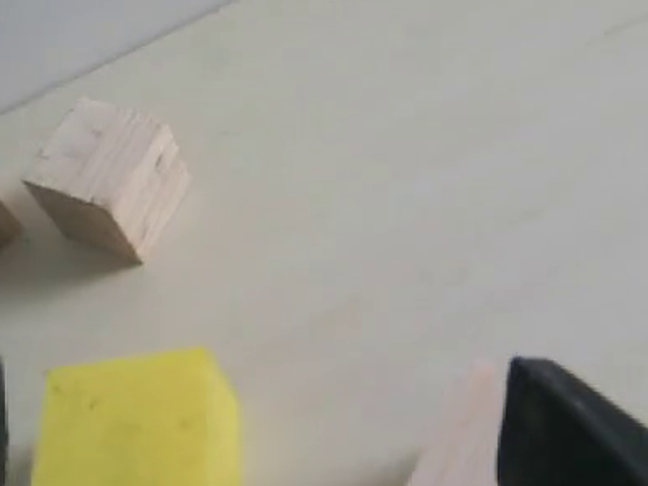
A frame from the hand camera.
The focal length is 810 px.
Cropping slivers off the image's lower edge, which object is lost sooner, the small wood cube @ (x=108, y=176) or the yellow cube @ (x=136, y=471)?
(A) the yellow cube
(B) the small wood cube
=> (A)
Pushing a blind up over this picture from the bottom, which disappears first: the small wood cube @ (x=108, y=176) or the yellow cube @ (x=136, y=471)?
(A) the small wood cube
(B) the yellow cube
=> (B)
